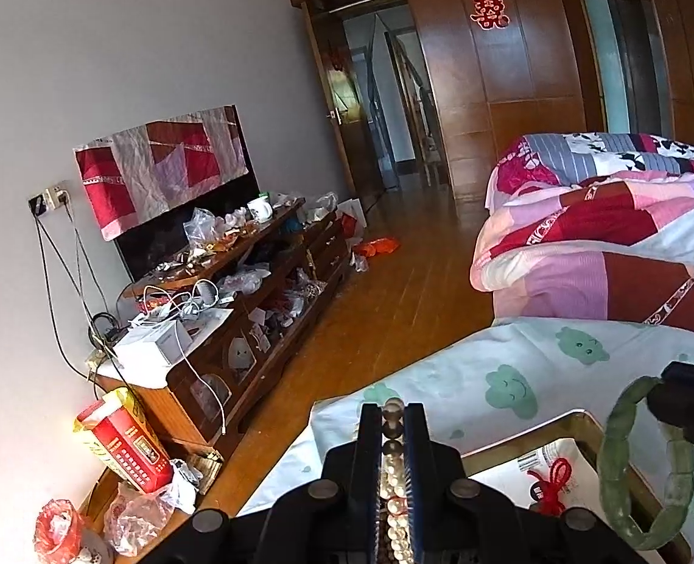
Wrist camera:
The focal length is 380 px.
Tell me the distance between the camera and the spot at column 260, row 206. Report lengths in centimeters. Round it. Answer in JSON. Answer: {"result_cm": 151}
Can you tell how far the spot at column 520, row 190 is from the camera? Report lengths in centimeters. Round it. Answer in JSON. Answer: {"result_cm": 109}
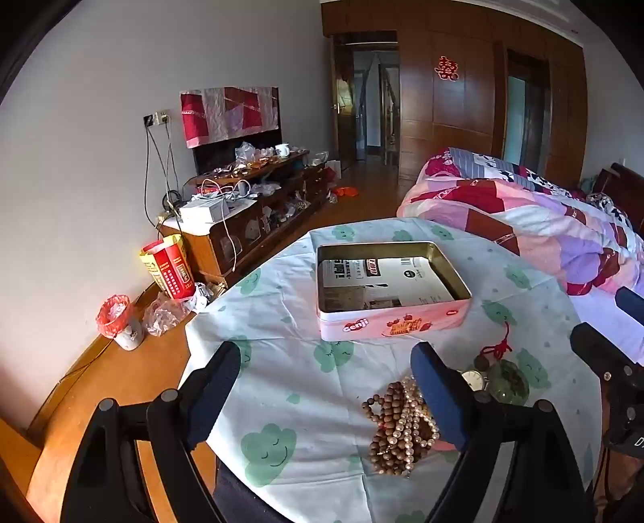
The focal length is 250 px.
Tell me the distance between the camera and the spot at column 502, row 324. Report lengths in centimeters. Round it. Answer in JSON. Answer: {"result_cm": 28}
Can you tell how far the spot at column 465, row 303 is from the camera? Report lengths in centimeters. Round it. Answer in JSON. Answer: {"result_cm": 27}
